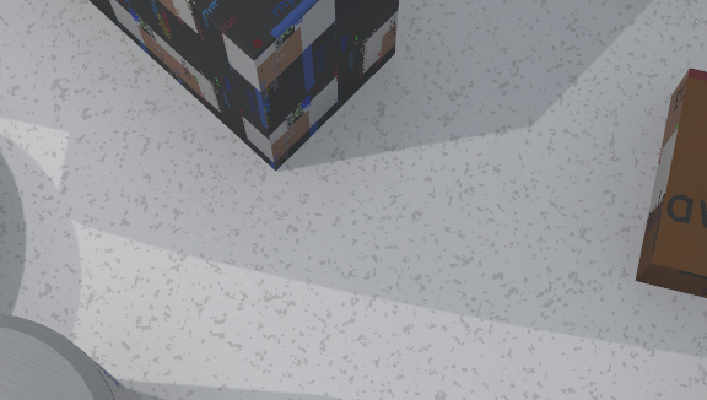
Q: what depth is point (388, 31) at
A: Somewhere near 0.427 metres.
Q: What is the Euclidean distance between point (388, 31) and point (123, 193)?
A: They're about 0.109 metres apart.
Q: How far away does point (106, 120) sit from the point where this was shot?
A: 0.447 metres, roughly.
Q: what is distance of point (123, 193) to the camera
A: Point (123, 193) sits about 0.439 metres away.
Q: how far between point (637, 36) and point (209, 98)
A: Around 0.158 metres, point to point.
